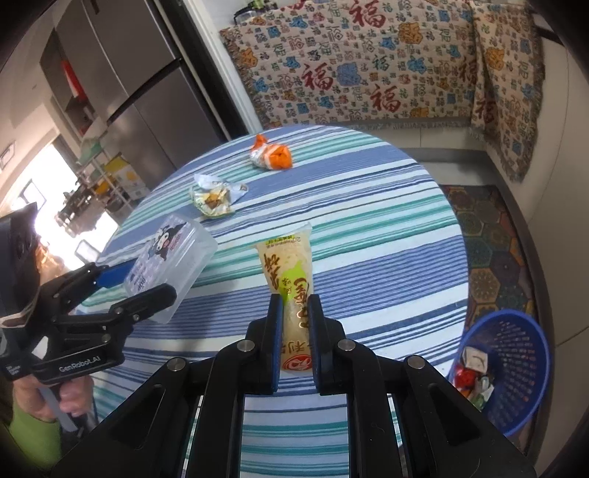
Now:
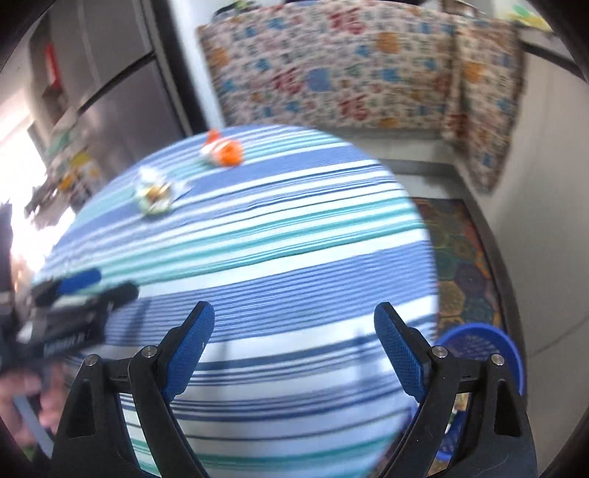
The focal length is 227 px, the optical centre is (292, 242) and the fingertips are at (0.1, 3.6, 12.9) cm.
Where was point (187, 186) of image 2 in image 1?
[242, 190]
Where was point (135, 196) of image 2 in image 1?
[194, 200]
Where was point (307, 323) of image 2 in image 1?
[367, 308]
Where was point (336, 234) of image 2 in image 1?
[386, 231]
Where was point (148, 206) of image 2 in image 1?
[209, 210]
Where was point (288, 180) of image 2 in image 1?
[339, 182]
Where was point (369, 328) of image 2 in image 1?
[417, 311]
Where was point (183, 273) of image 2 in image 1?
[254, 270]
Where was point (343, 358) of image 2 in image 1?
[398, 336]
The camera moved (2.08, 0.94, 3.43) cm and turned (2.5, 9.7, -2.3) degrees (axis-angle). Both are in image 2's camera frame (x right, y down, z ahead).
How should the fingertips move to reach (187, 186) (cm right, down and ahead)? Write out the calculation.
In image 1: (242, 190)
Lens distortion: too large to triangulate
Depth: about 30.8 cm
Right of the camera: about -15.8 cm
Down from the camera: about -8.4 cm
From the fingertips = (right, down, depth) - fingertips = (-15.8, -8.4, 30.8) - (0.1, 3.6, 12.9) = (-15.9, -12.0, 17.9) cm
Is that point where the fingertips would close? no
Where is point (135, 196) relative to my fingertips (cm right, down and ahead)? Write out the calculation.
In image 1: (194, 200)
Lens distortion: too large to triangulate
Depth: about 24.1 cm
Right of the camera: about -20.6 cm
Down from the camera: about -6.1 cm
From the fingertips = (right, down, depth) - fingertips = (-20.6, -6.1, 24.1) - (0.1, 3.6, 12.9) = (-20.7, -9.7, 11.2) cm
Is that point where the fingertips would close? no
